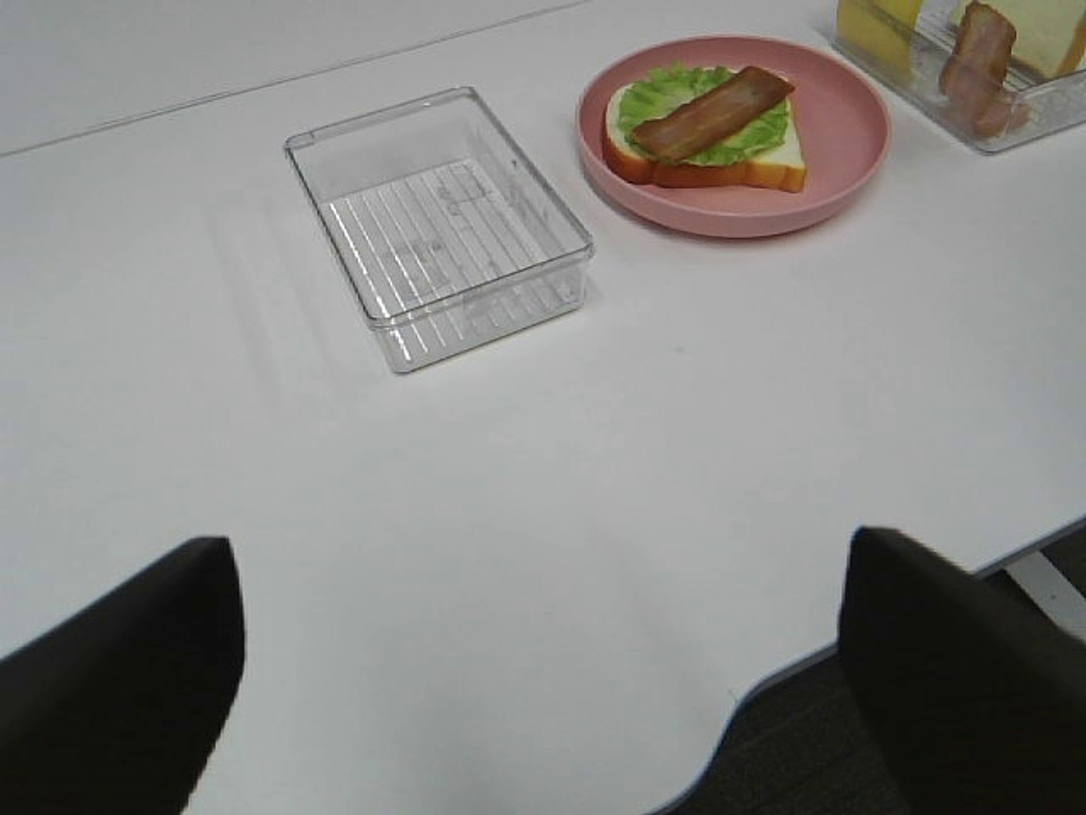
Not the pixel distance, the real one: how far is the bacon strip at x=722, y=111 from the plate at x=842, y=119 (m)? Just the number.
0.095
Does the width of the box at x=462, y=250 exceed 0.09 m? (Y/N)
Y
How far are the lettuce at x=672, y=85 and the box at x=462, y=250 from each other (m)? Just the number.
0.202
